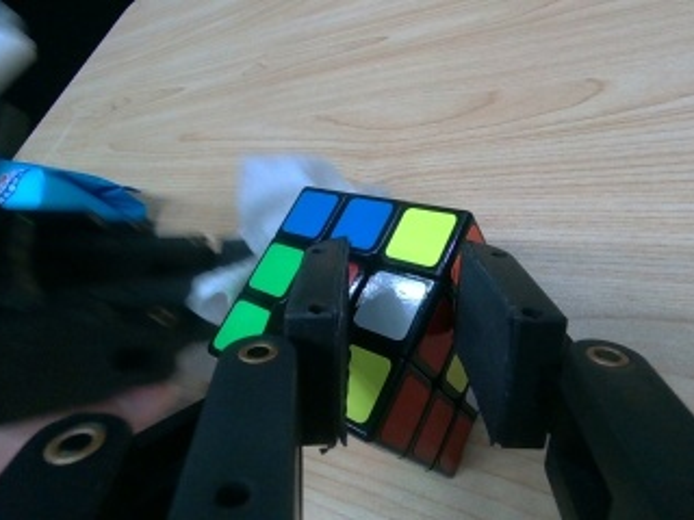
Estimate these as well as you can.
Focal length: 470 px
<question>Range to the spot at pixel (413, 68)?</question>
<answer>It's about 0.240 metres away.</answer>
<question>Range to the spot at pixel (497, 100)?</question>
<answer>It's about 0.200 metres away.</answer>
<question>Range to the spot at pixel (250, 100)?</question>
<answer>It's about 0.304 metres away.</answer>
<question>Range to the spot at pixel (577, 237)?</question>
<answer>It's about 0.152 metres away.</answer>
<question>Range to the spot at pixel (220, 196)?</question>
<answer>It's about 0.265 metres away.</answer>
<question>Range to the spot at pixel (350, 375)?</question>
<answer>It's about 0.089 metres away.</answer>
